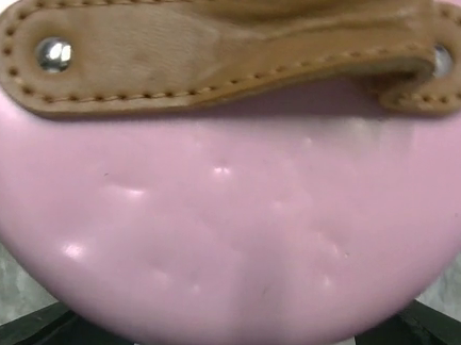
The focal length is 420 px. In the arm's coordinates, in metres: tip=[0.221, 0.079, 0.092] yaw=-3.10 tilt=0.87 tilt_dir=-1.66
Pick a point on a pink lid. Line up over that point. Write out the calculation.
Pink lid: pixel (230, 206)
Where the gripper would land: (243, 275)
Error right in the picture ~ -0.009 m
Error up in the picture ~ 0.022 m
Picture right, in the arm's axes = (cos(yaw), sin(yaw)) = (cos(-3.10), sin(-3.10)) = (-0.999, -0.042)
Picture up, in the arm's axes = (-sin(yaw), cos(yaw)) = (0.042, -0.999)
Move = error right * picture right + error up * picture up = -0.009 * (-0.999, -0.042) + 0.022 * (0.042, -0.999) = (0.010, -0.022) m
New position = tip + move = (0.221, 0.079) + (0.010, -0.022) = (0.231, 0.057) m
Distance to move = sqrt(0.010**2 + (-0.022)**2) = 0.024 m
Lined up before moving (within 0.02 m)? 0.024 >= 0.02, so no
